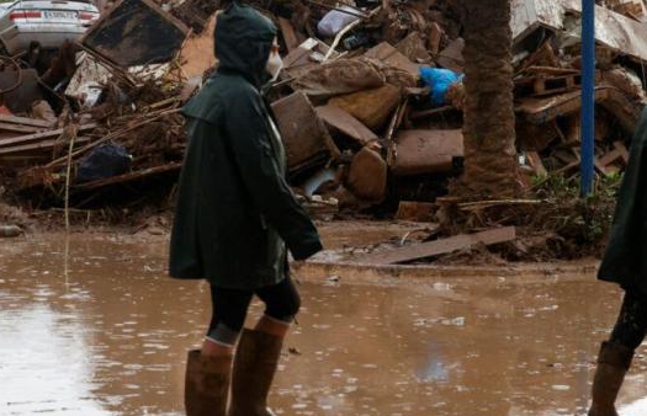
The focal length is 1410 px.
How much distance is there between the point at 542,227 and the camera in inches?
471

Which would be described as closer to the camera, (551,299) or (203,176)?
(203,176)

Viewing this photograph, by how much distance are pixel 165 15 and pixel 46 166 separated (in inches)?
179

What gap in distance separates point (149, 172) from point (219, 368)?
974cm

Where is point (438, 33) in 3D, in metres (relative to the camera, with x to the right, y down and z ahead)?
(1.49, -2.27, 18.33)

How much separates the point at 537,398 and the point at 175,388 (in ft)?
5.84

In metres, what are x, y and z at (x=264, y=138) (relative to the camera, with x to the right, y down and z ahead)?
(-0.23, -0.27, 5.54)

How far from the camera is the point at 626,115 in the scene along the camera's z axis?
54.4 feet

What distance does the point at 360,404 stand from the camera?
6688 millimetres

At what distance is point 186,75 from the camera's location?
18.1m

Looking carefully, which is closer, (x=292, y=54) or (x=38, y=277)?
(x=38, y=277)

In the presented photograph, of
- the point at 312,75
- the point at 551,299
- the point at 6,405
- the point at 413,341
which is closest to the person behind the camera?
the point at 6,405

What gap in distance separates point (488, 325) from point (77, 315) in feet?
8.86

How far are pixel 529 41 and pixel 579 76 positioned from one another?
1.37 m

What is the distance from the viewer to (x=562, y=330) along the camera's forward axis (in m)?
8.89

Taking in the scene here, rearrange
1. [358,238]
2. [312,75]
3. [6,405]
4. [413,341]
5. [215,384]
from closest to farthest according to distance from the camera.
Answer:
[215,384]
[6,405]
[413,341]
[358,238]
[312,75]

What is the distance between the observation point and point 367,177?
15.6m

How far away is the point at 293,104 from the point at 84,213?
2.59 meters

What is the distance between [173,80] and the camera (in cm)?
1718

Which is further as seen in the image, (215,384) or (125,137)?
(125,137)

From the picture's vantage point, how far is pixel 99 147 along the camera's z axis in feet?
50.7

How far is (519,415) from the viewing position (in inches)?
255

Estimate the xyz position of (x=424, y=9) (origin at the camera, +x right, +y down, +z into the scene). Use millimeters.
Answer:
(1379, -2716, 19232)
